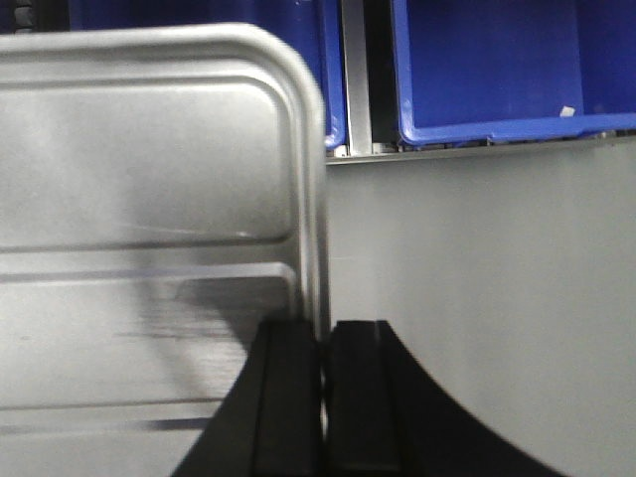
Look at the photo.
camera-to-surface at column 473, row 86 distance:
79.2 centimetres
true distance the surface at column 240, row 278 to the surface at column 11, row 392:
7.2 centimetres
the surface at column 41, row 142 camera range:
11.6 centimetres
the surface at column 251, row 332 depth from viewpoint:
12.4 centimetres
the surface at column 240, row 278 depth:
12.1 centimetres
